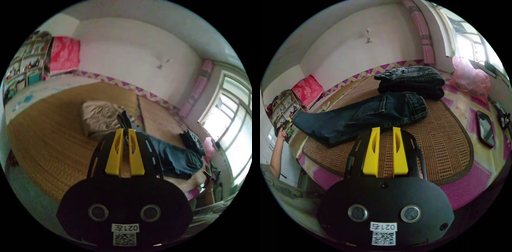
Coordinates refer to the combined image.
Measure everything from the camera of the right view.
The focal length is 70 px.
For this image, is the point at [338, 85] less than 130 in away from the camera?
yep
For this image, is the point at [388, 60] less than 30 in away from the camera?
nope
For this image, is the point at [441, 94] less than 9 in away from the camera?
nope
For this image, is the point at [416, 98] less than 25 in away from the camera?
yep
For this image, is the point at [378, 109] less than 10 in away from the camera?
nope
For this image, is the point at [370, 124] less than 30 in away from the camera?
yep
